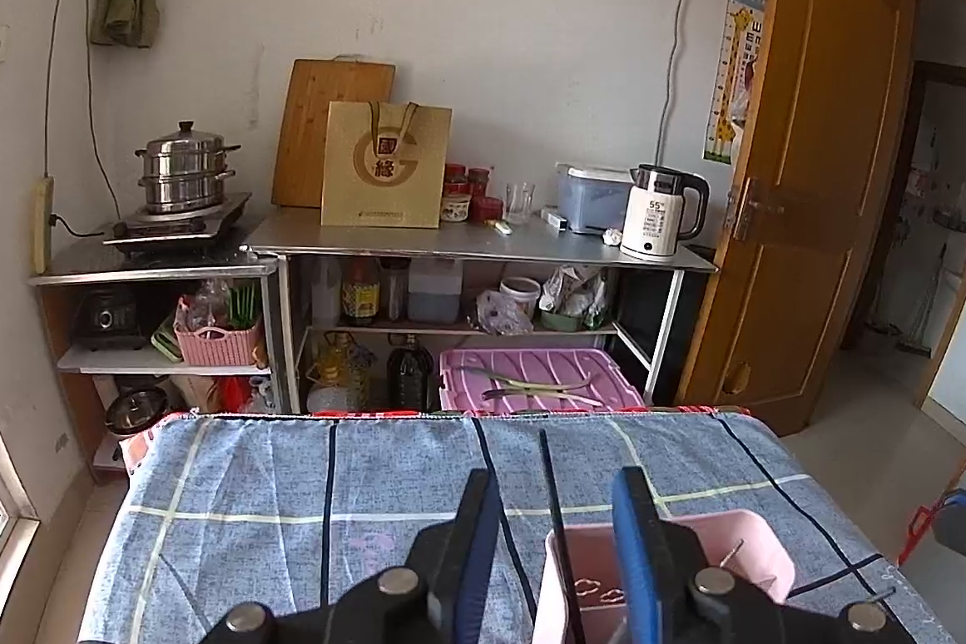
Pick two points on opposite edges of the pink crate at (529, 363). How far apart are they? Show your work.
Physical size ≈ 53.9 cm
Edge pixels: (442, 382), (623, 376)
Size in pixels = √((623 − 442)² + (382 − 376)²) = 181 px
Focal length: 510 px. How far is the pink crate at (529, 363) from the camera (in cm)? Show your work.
Depth = focal length × physical size ÷ size in pixels = 510 × 53.9 ÷ 181 = 151.9 cm
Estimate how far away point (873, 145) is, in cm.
143.2
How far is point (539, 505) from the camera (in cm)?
48.5
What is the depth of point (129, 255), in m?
0.900
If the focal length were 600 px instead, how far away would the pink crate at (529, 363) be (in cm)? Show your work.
Depth = focal length × physical size ÷ size in pixels = 600 × 53.9 ÷ 181 = 178.7 cm
